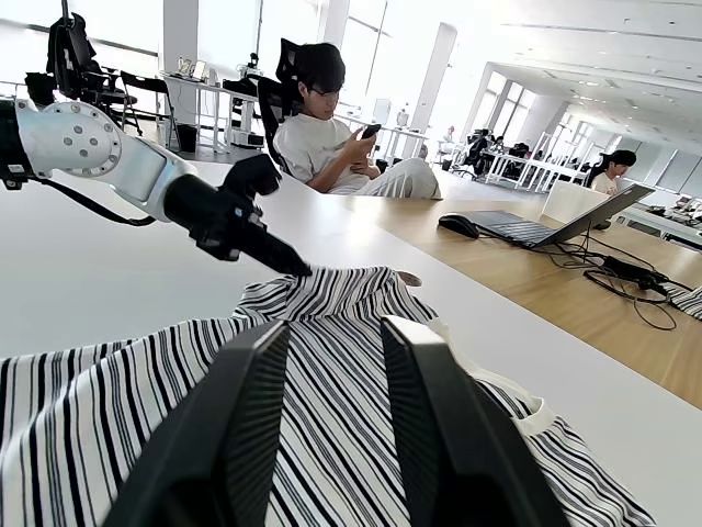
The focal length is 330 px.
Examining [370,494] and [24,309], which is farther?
[24,309]

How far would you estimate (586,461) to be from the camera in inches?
9.92

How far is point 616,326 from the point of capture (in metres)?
0.50

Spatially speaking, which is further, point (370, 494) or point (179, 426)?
point (370, 494)

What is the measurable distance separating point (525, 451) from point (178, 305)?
327mm

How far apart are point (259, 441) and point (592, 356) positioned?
458mm

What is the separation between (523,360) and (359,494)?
0.25m

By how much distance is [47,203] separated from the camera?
1.444 ft

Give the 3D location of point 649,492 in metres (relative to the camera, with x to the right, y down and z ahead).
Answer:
(0.230, 0.155, 0.248)

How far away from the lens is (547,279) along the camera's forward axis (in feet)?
2.00

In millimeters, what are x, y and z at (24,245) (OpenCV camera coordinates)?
(-347, -46, 355)

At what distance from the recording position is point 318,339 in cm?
31.1

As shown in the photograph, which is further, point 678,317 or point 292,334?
point 678,317

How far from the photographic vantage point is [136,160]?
288 mm

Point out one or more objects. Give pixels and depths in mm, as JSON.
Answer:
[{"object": "white counter", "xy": [99, 275], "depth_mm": 337}, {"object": "long wooden desk", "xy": [527, 303], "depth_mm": 507}, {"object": "open laptop", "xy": [599, 213], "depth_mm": 831}, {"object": "mouse", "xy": [459, 224], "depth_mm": 759}]

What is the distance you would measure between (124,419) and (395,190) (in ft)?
2.97

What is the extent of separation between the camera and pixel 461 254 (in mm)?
633

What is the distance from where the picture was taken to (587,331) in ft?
1.54
